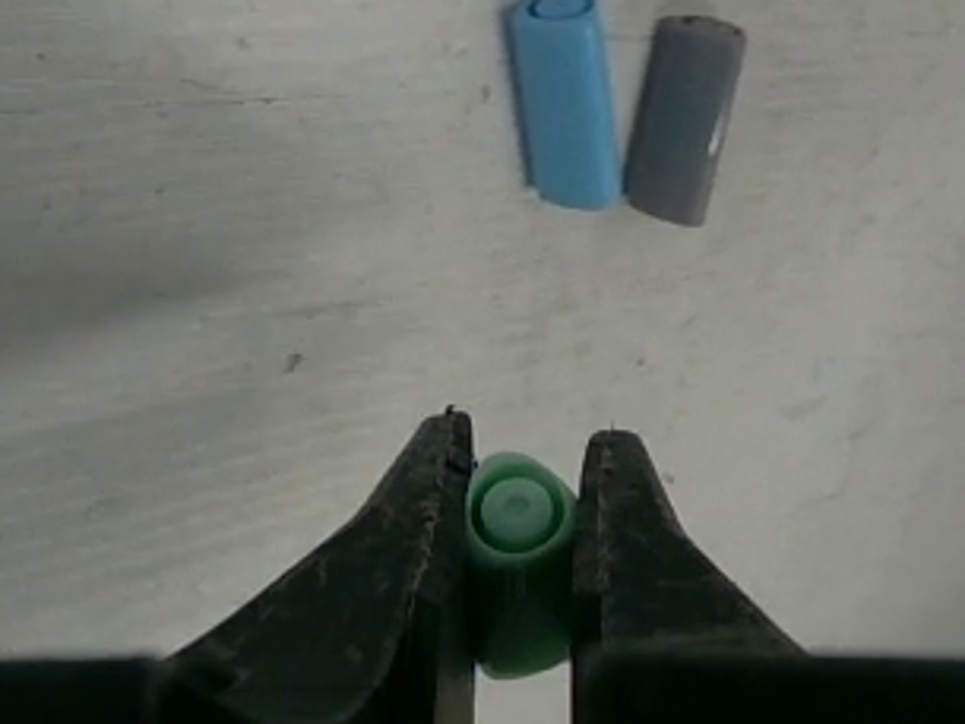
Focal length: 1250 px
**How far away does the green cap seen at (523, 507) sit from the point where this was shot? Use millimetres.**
Approx. 120 mm.

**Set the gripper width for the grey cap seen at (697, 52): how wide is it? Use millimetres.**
Approx. 13 mm.

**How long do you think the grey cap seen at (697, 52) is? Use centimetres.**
Approx. 3.1 cm.

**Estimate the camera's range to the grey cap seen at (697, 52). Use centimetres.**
Approx. 18.3 cm.

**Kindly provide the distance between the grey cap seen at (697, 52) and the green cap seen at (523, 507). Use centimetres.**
Approx. 8.8 cm.

